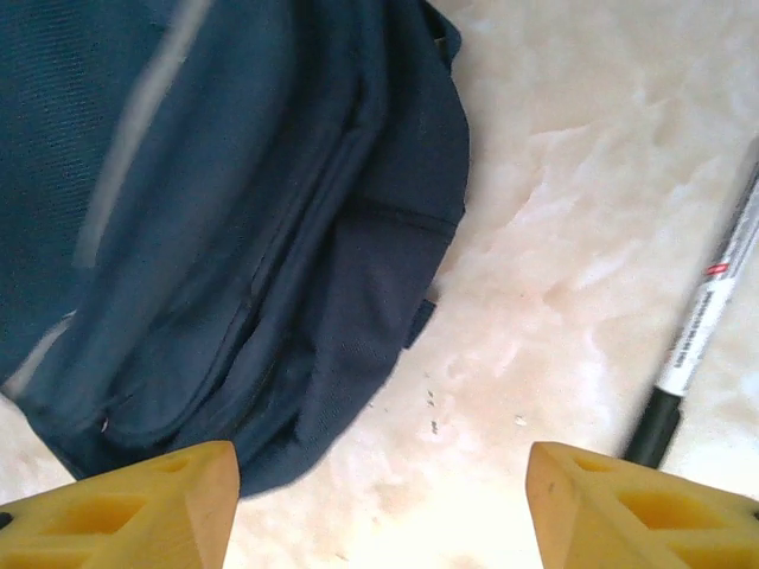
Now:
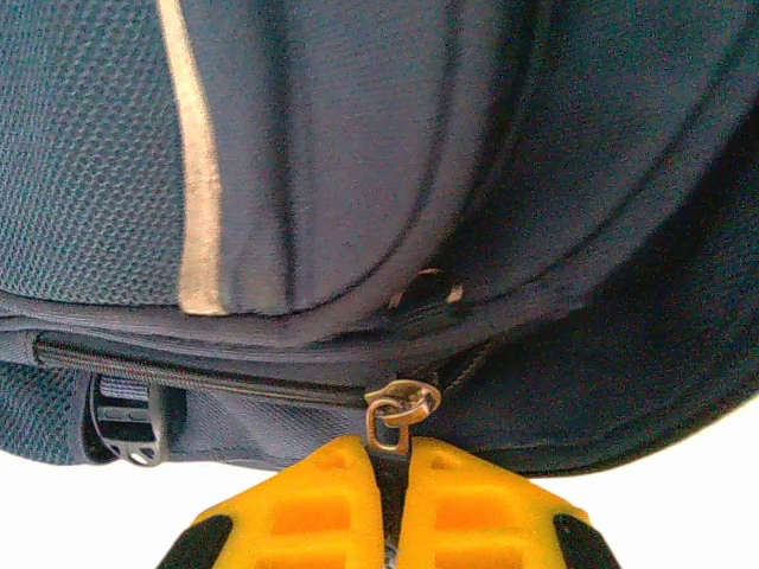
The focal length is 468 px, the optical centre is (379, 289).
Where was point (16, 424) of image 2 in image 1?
out of view
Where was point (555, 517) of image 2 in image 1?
on the gripper
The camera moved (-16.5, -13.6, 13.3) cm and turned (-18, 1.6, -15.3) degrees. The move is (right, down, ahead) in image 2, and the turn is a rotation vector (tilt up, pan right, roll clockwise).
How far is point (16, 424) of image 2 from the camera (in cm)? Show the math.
Match in image 1: out of view, so can't triangulate
Depth by eye ≈ 11.1 cm
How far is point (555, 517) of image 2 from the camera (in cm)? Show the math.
Match in image 1: it moves with the camera, so can't triangulate
Depth by eye ≈ 6.3 cm
